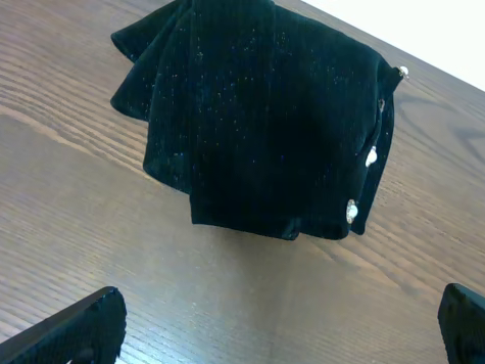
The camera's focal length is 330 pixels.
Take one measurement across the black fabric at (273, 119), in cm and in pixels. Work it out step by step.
True size ≈ 33.9 cm
Opposite edges: (116, 92), (390, 139)
Apparent size = √((390 − 116)² + (139 − 92)²) = 278 px
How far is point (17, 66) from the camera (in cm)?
37.4
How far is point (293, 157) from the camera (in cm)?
34.3
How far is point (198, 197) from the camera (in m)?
0.331
